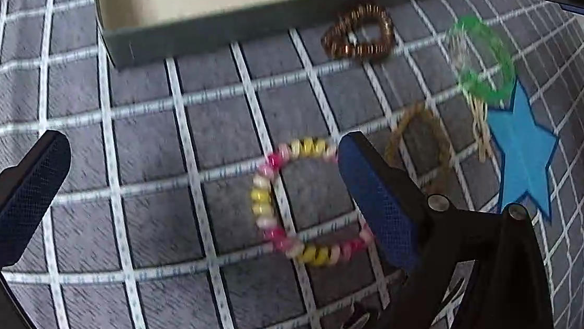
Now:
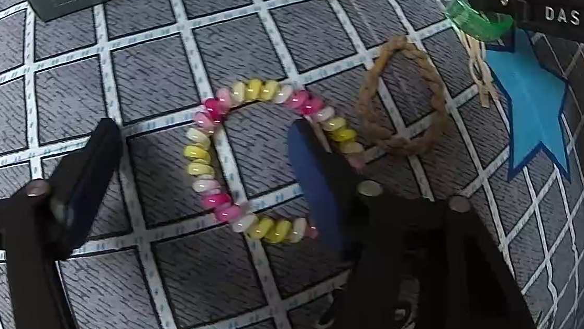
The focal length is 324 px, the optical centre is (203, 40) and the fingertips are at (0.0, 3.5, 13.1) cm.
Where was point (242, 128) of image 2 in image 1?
[295, 176]
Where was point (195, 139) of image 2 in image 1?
[259, 184]
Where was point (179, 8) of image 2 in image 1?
[243, 69]
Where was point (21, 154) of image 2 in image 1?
[102, 192]
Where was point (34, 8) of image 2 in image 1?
[111, 58]
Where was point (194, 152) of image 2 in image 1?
[258, 195]
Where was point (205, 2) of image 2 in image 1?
[265, 65]
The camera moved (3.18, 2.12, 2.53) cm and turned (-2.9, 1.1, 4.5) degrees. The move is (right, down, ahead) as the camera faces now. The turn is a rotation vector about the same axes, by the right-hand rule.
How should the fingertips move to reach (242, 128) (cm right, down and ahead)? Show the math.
In image 1: (295, 176)
Lens distortion: too large to triangulate
Estimated depth: about 12.5 cm
Right of the camera = (x - centre x) * depth / focal length = (242 - 203) * 12.5 / 324 = 1.5 cm
Down from the camera = (y - centre y) * depth / focal length = (128 - 40) * 12.5 / 324 = 3.4 cm
From the fingertips = (right, down, depth) - fingertips = (1.5, 3.4, 12.5) - (0.0, 3.5, 13.1) = (1.5, -0.1, -0.6) cm
If I closed now, would that point be between the fingertips? yes
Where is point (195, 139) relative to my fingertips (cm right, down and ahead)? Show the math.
In image 1: (259, 184)
Lens distortion: too large to triangulate
Estimated depth: about 11.8 cm
Right of the camera = (x - centre x) * depth / focal length = (195 - 203) * 11.8 / 324 = -0.3 cm
Down from the camera = (y - centre y) * depth / focal length = (139 - 40) * 11.8 / 324 = 3.6 cm
From the fingertips = (right, down, depth) - fingertips = (-0.3, 3.6, 11.8) - (0.0, 3.5, 13.1) = (-0.3, 0.1, -1.3) cm
If I closed now, would that point be between the fingertips? yes
